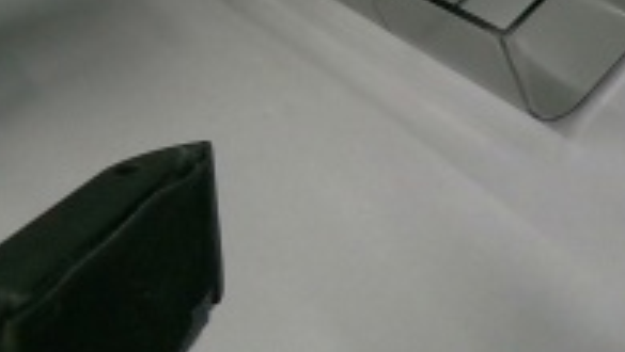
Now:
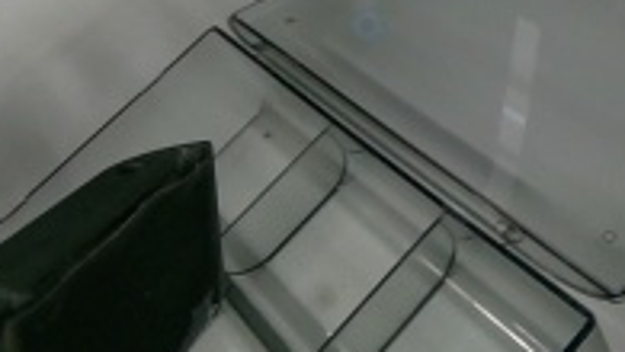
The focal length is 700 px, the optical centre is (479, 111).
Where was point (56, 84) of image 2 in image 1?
out of view
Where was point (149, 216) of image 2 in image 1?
on the gripper
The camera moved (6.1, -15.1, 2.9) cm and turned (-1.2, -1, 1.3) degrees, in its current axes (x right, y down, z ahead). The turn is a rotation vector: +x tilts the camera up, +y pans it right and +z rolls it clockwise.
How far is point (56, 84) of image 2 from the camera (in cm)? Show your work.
Same point in image 1: out of view, so can't triangulate
Depth ≈ 35.3 cm
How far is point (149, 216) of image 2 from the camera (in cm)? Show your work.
Same point in image 1: it moves with the camera, so can't triangulate
Depth ≈ 6.7 cm
